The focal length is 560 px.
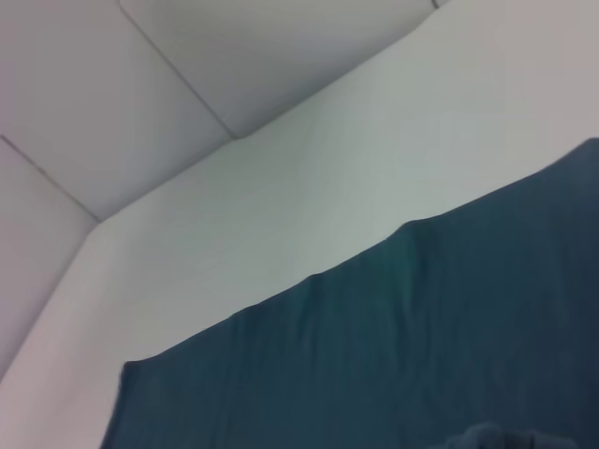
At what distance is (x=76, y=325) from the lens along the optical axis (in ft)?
2.821

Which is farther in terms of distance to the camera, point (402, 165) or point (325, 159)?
point (325, 159)

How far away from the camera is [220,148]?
0.995 m

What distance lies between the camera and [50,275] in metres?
1.048

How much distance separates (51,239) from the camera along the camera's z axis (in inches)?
42.49

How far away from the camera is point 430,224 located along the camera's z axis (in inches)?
18.97

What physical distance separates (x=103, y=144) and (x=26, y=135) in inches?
5.68

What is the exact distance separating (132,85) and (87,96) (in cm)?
8.9

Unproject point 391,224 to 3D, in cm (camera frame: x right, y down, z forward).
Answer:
(7.9, 0.0, 52.0)

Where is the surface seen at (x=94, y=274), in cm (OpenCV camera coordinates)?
(-35.9, 8.4, 96.9)

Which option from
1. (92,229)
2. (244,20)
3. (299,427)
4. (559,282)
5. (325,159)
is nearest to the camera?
(559,282)

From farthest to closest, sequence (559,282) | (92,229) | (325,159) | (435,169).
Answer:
1. (92,229)
2. (325,159)
3. (435,169)
4. (559,282)

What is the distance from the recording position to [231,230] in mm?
738

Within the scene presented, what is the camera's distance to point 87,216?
116.1 cm

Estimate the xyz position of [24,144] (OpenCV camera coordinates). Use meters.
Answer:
(-0.518, -0.150, 1.058)

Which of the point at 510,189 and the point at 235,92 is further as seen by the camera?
the point at 235,92

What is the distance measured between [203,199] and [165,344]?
11.60 inches

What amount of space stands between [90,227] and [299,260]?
2.365 feet

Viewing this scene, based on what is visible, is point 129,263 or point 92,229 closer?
point 129,263

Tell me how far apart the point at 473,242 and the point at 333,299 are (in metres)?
0.132

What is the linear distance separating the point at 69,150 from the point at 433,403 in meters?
0.898

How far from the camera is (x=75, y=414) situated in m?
0.669

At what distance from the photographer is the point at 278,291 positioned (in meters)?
0.566
